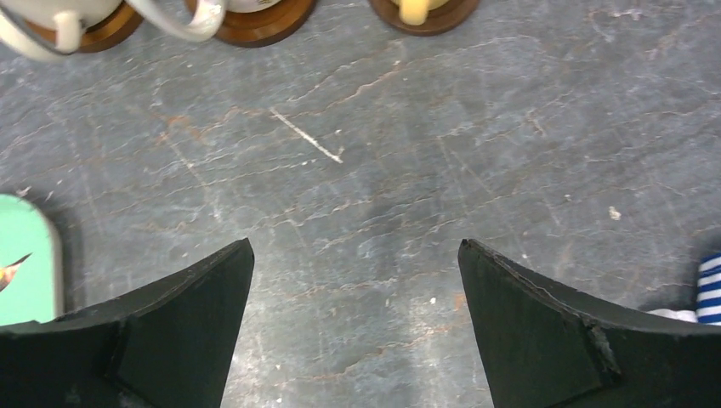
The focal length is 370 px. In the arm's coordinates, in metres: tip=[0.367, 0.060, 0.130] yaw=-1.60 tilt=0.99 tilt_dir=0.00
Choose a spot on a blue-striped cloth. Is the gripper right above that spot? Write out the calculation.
Blue-striped cloth: at (709, 280)
Spot straight below the gripper: (366, 244)
Error right in the image ≈ 0.227 m
Error up in the image ≈ -0.024 m
Image right, in the arm's axes = (cos(yaw), sin(yaw)) = (cos(-1.60), sin(-1.60)) = (-0.029, -1.000)
Image up, in the arm's axes = (-sin(yaw), cos(yaw)) = (1.000, -0.029)
Move = error right * image right + error up * image up = 0.227 * (-0.029, -1.000) + (-0.024) * (1.000, -0.029) = (-0.031, -0.226) m
Target = tip + move = (0.367, 0.060) + (-0.031, -0.226) = (0.336, -0.166) m
Length of the move = sqrt((-0.031)^2 + (-0.226)^2) = 0.228 m
Lined up (within 0.02 m)? 0.228 >= 0.02, so no
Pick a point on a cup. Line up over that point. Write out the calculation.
Cup: at (61, 19)
Spot straight below the gripper: (366, 244)
Error right in the image ≈ -0.216 m
Error up in the image ≈ 0.161 m
Image right, in the arm's axes = (cos(yaw), sin(yaw)) = (cos(-1.60), sin(-1.60)) = (-0.029, -1.000)
Image up, in the arm's axes = (-sin(yaw), cos(yaw)) = (1.000, -0.029)
Move = error right * image right + error up * image up = -0.216 * (-0.029, -1.000) + 0.161 * (1.000, -0.029) = (0.167, 0.211) m
Target = tip + move = (0.367, 0.060) + (0.167, 0.211) = (0.534, 0.271) m
Length of the move = sqrt(0.167^2 + 0.211^2) = 0.269 m
Lined up to begin with (within 0.02 m)? 0.269 >= 0.02, so no
